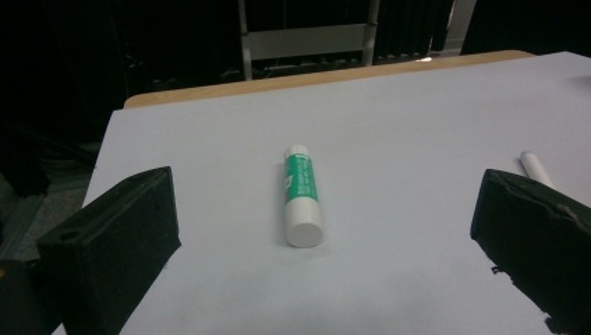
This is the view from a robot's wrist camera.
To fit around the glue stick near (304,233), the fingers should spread 23 millimetres.
